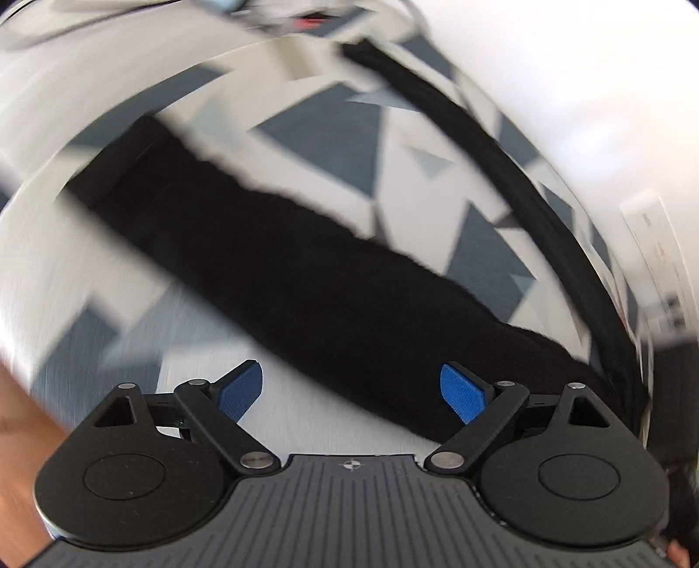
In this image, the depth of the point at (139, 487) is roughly 4.7 cm.
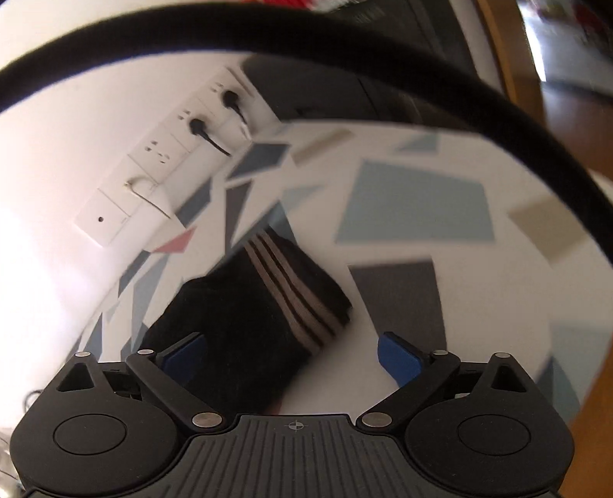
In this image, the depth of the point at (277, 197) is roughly 34.0 cm.
